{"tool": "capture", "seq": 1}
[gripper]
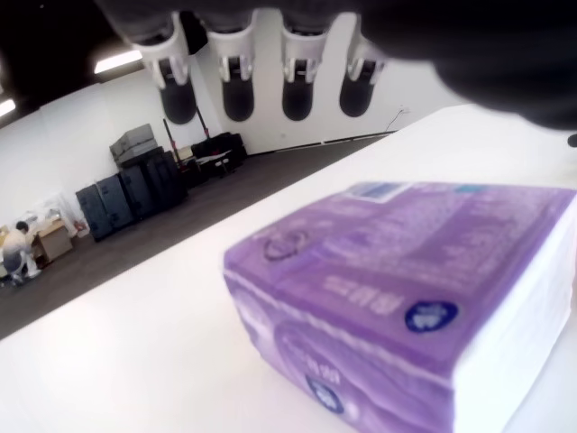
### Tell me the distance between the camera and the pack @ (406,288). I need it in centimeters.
8.8

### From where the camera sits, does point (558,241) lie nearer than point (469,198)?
Yes

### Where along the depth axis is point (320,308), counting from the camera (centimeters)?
10.1

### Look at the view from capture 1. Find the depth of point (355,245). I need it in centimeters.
12.0

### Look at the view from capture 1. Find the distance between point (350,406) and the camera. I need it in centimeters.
11.4

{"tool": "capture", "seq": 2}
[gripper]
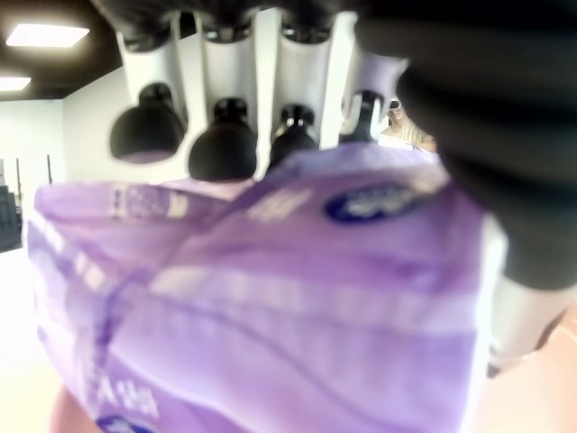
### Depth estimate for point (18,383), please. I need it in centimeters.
13.1

